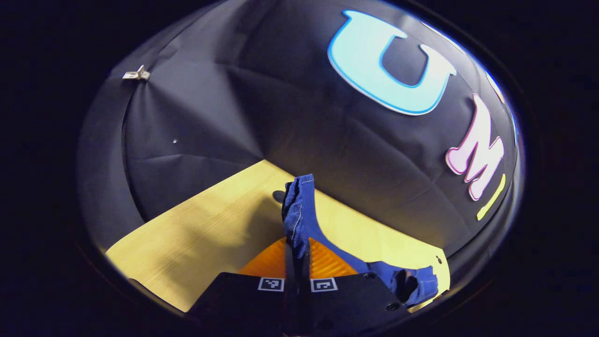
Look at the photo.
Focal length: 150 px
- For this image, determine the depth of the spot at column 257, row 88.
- 349 millimetres.
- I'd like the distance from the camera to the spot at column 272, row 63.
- 289 millimetres.
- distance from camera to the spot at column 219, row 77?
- 317 millimetres.
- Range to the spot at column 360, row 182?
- 410 millimetres.
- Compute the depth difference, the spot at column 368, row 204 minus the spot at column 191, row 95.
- 148 millimetres.
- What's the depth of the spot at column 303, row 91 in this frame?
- 317 millimetres.
